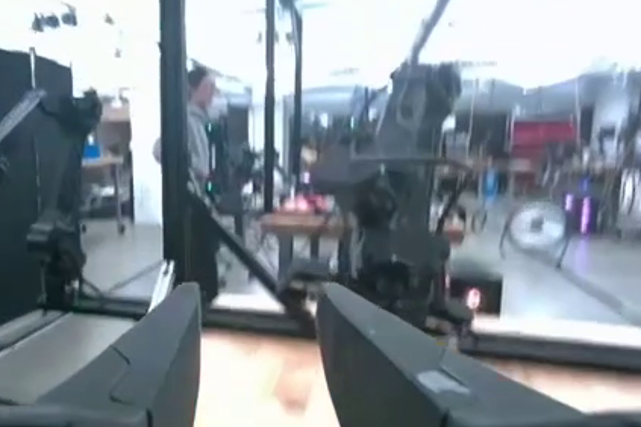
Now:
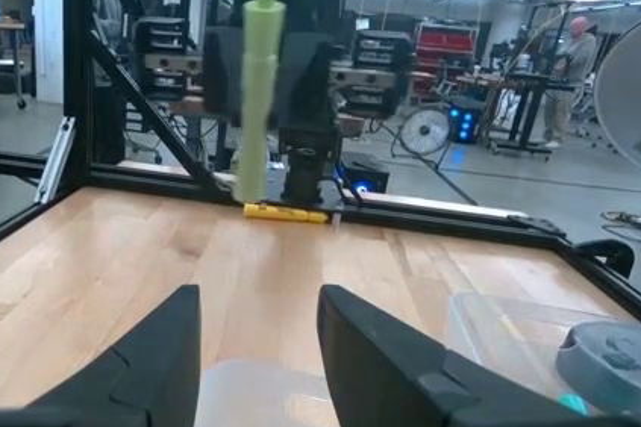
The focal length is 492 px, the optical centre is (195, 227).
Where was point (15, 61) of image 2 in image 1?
[116, 191]
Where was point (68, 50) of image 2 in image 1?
[167, 199]
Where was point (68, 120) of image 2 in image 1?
[168, 264]
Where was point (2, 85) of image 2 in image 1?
[104, 213]
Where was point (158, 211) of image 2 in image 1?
[258, 352]
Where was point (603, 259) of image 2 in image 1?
out of view
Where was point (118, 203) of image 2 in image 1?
[217, 344]
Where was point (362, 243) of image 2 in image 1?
hidden
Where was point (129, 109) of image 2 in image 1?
[224, 249]
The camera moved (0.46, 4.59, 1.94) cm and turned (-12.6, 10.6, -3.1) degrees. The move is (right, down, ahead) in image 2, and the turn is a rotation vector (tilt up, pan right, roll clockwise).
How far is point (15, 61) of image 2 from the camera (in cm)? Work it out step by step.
In image 1: (116, 191)
Lens distortion: small
Corrected for the turn = (116, 191) rotated by (12.6, -10.6, 3.1) degrees = (18, 66)
Disparity in y = 66 − 61 = 5 px, too small to triangulate
Depth by eye ≈ 355.9 cm
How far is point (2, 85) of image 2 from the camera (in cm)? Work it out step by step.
In image 1: (104, 213)
Lens distortion: small
Corrected for the turn = (104, 213) rotated by (12.6, -10.6, 3.1) degrees = (4, 90)
Disparity in y = 90 − 85 = 5 px, too small to triangulate
Depth by eye ≈ 359.6 cm
